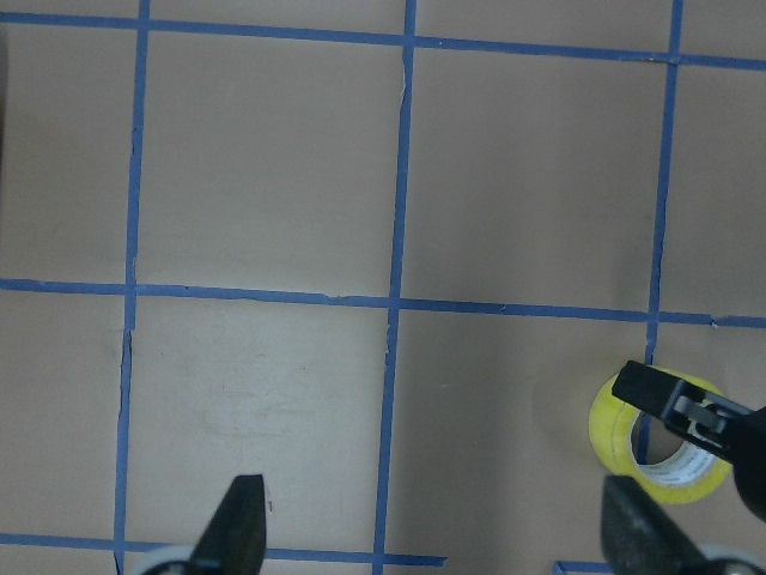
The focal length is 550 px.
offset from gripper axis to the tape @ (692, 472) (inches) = right by 10; down by 5
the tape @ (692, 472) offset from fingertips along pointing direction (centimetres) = 31
